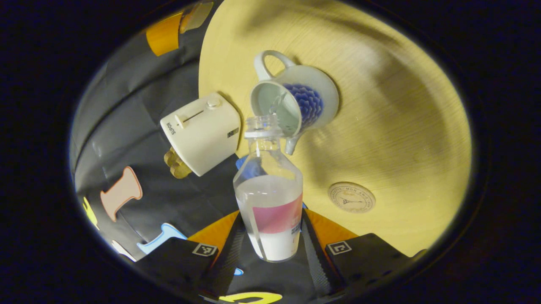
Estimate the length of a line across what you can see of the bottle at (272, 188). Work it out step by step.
Real size ≈ 5.2 cm
Edge pixels: (234, 188), (302, 188)
Apparent size = 302 - 234 = 68 px
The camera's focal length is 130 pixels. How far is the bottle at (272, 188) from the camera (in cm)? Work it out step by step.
Depth = focal length × real size / apparent size = 130 × 5.2 / 68 = 9.9 cm
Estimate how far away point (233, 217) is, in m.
0.114
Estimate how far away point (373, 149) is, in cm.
13.4
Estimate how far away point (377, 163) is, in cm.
13.8
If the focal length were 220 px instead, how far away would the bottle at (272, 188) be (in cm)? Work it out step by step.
Depth = focal length × real size / apparent size = 220 × 5.2 / 68 = 16.8 cm
